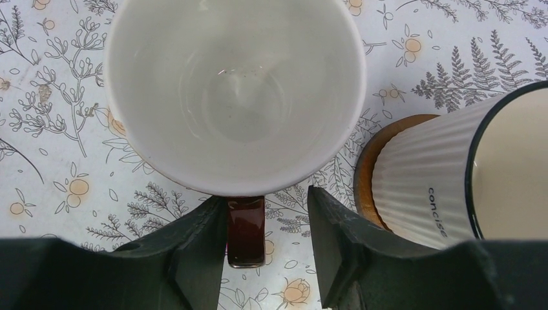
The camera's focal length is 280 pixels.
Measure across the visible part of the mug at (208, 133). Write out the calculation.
Actual span ≈ 8.1 cm
Endpoints: (126, 133), (350, 133)
Span in the image = 350 − 126 = 224 px
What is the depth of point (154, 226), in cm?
19.5
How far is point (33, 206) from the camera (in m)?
0.190
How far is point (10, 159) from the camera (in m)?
0.192
